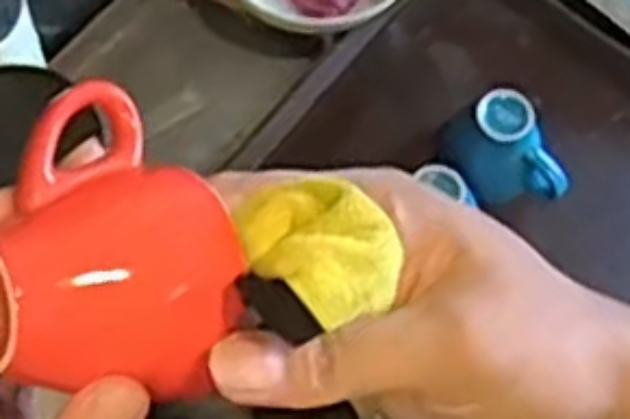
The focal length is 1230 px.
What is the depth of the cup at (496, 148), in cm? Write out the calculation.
Opposite edges: (494, 87), (549, 200)
Physical size ≈ 8.0 cm
Apparent size = √((549 - 494)² + (200 - 87)²) = 126 px
Distance = focal length · physical size / apparent size = 1230 · 8.0 / 126 = 78.1 cm
